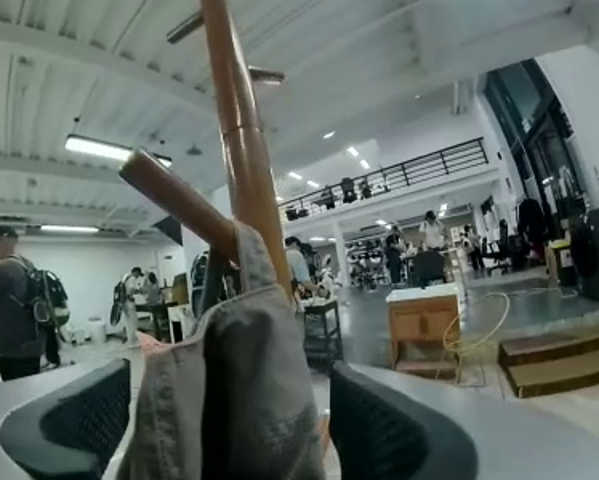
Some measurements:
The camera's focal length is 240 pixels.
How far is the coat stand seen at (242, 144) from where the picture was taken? 0.16 meters
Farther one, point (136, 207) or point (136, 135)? point (136, 207)
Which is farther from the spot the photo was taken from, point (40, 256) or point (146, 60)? point (40, 256)
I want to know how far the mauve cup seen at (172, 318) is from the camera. can't see any mauve cup
